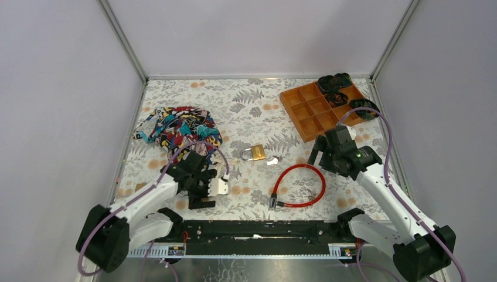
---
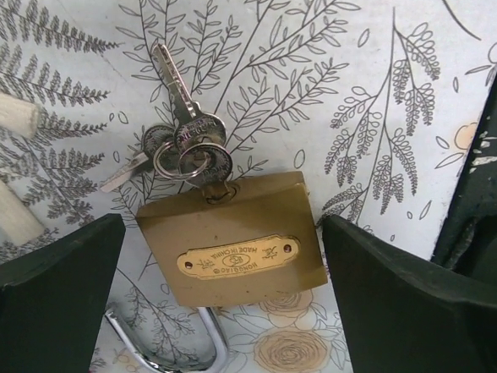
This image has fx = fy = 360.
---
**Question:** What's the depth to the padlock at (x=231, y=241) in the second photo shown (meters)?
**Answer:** The padlock at (x=231, y=241) in the second photo shown sits about 0.139 m away.

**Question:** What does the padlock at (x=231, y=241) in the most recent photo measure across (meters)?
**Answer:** Best guess: 0.064 m.

